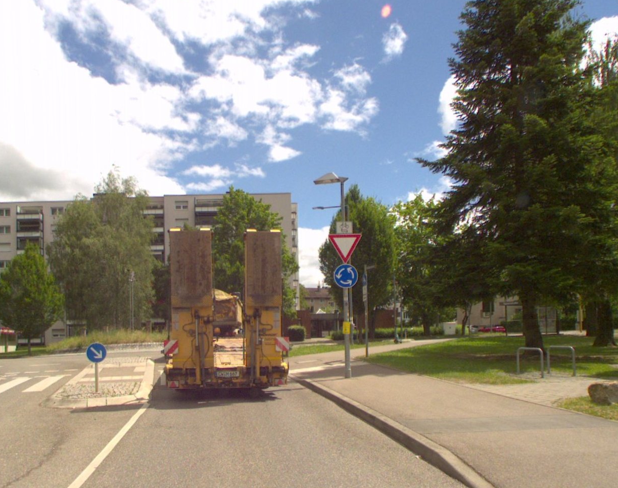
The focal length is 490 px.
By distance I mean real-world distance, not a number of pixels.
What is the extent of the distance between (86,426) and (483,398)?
22.2 ft

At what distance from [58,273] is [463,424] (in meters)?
55.5

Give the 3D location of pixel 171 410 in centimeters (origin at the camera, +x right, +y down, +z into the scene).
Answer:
(-256, 301, 844)

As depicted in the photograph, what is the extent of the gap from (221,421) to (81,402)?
330 centimetres

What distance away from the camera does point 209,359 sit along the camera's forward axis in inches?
371

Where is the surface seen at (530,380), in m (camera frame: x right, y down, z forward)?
(4.64, 2.96, 11.12)

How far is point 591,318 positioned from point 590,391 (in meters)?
31.8

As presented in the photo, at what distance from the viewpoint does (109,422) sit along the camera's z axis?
722 centimetres

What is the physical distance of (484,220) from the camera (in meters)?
19.7

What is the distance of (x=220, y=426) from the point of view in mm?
7167

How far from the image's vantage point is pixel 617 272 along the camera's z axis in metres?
16.5

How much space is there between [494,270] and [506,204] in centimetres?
227

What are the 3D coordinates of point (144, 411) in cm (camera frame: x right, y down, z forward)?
(-296, 294, 808)

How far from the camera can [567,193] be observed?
681 inches

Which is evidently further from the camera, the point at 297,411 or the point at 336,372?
the point at 336,372

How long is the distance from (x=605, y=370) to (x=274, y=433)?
9605 millimetres

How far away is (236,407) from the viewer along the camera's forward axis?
8.69 metres

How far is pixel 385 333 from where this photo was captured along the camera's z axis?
6148cm

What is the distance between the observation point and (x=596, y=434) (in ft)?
20.2

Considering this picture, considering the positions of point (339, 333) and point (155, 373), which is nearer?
point (155, 373)

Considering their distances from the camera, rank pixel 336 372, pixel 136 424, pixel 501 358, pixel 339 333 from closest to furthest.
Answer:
pixel 136 424, pixel 336 372, pixel 501 358, pixel 339 333

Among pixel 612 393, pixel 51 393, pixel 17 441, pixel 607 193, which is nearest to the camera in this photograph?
pixel 17 441

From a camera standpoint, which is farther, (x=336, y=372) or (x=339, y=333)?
(x=339, y=333)
